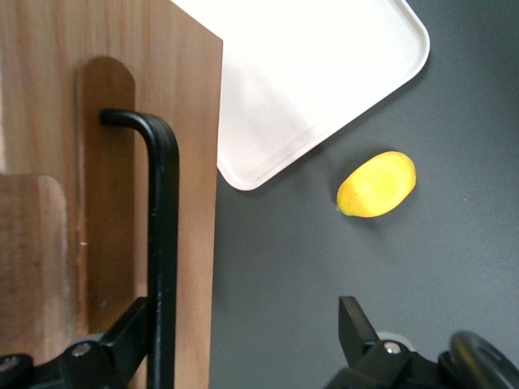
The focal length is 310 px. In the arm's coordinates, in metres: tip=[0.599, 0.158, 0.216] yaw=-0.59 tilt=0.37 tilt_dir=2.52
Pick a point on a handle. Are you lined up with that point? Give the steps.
Handle: pixel (162, 242)
Where the gripper would land: (327, 216)
Offset right in the image ≈ -0.016 m
Offset up in the image ≈ 0.039 m (measured in the arm's xy plane; from this camera angle, the point appears below the landing spot)
Image right, in the arm's axes = (cos(yaw), sin(yaw)) = (cos(-0.59), sin(-0.59)) = (0.831, -0.556)
Image up, in the arm's axes = (-sin(yaw), cos(yaw)) = (0.556, 0.831)
Move = offset right × image right + offset up × image up = -0.016 × (0.831, -0.556) + 0.039 × (0.556, 0.831) = (0.008, 0.041) m
New position = tip + move = (0.599, 0.158) + (0.008, 0.041) = (0.607, 0.199) m
Distance to move = √(0.008² + 0.041²) = 0.042 m
Lined up (within 0.02 m)? 0.042 ≥ 0.02, so no
